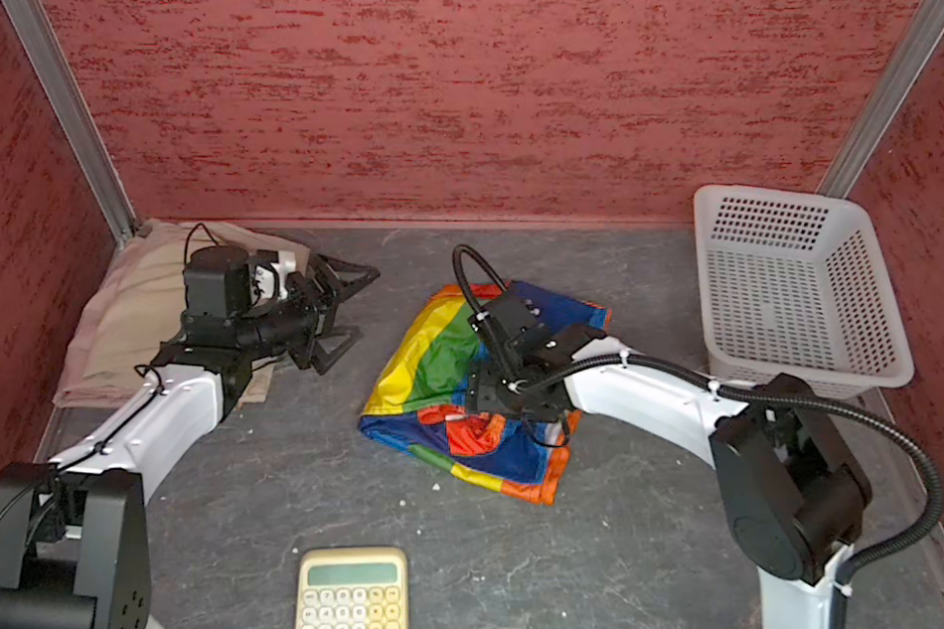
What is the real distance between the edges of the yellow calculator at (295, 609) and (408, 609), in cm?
12.9
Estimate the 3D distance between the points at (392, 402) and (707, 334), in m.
0.44
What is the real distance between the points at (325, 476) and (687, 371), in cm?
52.6
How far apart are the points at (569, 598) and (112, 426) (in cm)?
57.0
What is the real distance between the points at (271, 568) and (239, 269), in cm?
38.8
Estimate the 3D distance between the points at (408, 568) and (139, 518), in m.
0.45
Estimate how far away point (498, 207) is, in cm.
126.0
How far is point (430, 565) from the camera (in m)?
0.87
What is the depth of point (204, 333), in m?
0.71
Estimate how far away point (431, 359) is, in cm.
100.5
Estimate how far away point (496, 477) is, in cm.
92.2
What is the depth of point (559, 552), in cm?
88.5
